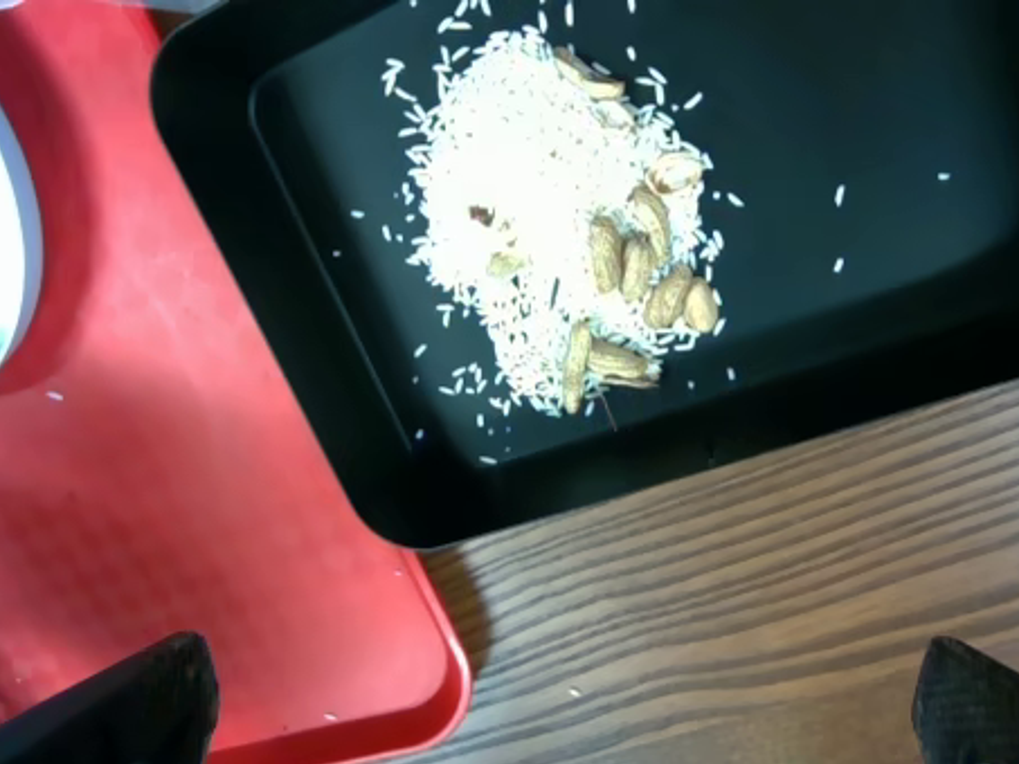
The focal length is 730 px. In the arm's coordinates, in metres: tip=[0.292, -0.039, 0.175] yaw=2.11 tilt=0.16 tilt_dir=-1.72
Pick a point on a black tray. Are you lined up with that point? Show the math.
Black tray: at (932, 183)
Where the gripper would land: (628, 337)
Offset right in the picture ≈ 0.097 m
Offset up in the picture ≈ 0.055 m
Picture right, in the arm's axes = (cos(yaw), sin(yaw)) = (cos(2.11), sin(2.11)) = (-0.513, 0.858)
Picture up, in the arm's axes = (-sin(yaw), cos(yaw)) = (-0.858, -0.513)
Move = offset right × picture right + offset up × picture up = 0.097 × (-0.513, 0.858) + 0.055 × (-0.858, -0.513) = (-0.097, 0.055) m
Goal = tip + move = (0.292, -0.039) + (-0.097, 0.055) = (0.195, 0.016) m
Distance to move = √((-0.097)² + 0.055²) = 0.112 m
Lined up (within 0.02 m)? 0.112 ≥ 0.02, so no
